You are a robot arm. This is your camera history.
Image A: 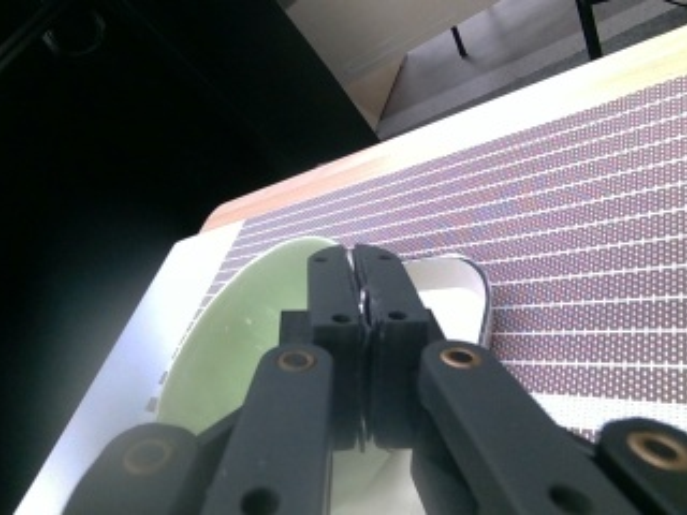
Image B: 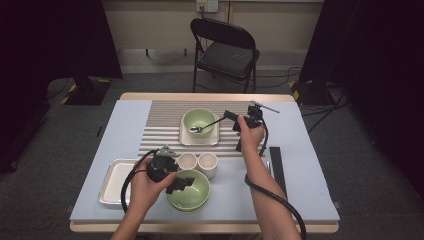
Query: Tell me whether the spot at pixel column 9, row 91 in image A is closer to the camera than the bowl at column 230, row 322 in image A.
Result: No.
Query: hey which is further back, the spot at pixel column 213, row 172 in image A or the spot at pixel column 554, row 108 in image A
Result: The spot at pixel column 213, row 172 in image A.
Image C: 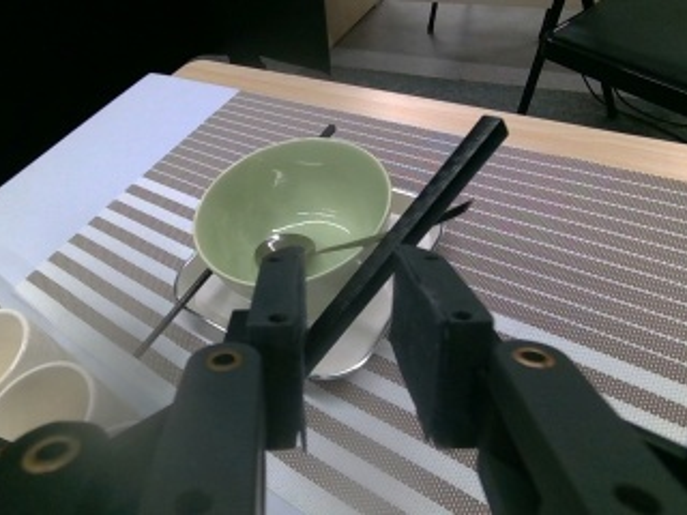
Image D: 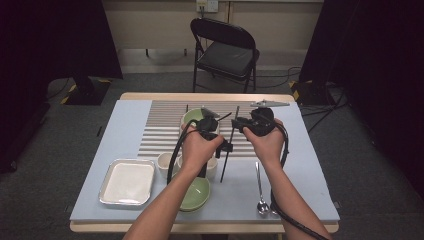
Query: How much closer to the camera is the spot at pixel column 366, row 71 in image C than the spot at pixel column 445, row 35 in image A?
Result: 1.0 ft.
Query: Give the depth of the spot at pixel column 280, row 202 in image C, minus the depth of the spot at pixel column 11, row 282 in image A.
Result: -2.4 ft.
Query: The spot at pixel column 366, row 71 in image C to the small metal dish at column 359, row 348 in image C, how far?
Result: 5.2 ft.
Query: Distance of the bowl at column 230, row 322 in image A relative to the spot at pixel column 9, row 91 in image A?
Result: 4.1 ft.
